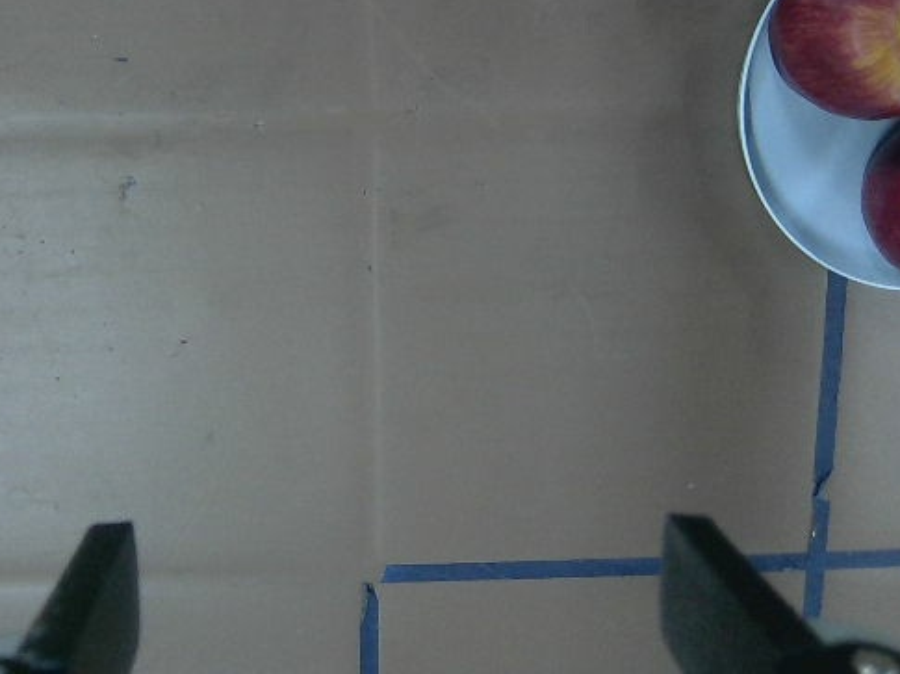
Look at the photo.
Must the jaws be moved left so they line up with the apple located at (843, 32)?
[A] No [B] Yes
A
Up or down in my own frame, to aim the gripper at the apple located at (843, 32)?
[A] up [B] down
A
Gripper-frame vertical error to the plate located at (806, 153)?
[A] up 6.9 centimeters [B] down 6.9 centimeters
A
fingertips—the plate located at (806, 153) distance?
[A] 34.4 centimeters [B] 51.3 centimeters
A
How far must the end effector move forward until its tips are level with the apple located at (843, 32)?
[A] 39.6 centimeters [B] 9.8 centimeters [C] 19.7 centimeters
C
